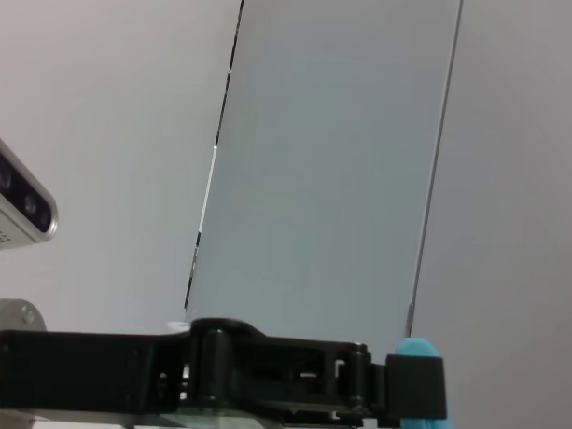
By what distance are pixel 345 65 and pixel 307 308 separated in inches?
11.14

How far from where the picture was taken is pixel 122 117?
75.4cm

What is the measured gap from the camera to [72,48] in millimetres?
710

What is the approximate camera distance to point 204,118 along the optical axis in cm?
83.0

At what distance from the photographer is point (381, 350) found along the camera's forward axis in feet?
1.78

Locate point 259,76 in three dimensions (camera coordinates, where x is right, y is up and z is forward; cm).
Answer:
(-3.6, 19.2, 79.2)

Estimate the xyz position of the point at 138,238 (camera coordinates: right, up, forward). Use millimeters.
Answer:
(-201, -33, 778)

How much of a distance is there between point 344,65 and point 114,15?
1.022 feet

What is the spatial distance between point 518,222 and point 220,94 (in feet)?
1.68

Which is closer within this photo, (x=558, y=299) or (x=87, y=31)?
(x=558, y=299)

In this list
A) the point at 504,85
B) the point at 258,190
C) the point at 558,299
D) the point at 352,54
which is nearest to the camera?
the point at 558,299

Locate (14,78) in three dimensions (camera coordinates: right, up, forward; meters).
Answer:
(-0.316, 0.158, 0.672)

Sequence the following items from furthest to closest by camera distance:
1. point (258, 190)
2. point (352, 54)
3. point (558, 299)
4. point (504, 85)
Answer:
point (258, 190) → point (352, 54) → point (504, 85) → point (558, 299)

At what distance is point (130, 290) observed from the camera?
0.78 meters

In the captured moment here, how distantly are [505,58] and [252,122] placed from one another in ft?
1.23

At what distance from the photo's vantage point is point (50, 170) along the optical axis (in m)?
0.70

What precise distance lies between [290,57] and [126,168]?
0.862ft

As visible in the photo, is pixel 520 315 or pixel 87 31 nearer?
pixel 520 315

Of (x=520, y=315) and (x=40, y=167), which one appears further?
(x=40, y=167)

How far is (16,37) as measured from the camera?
671 millimetres

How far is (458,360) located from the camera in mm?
479

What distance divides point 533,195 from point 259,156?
0.39 metres

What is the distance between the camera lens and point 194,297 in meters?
0.81
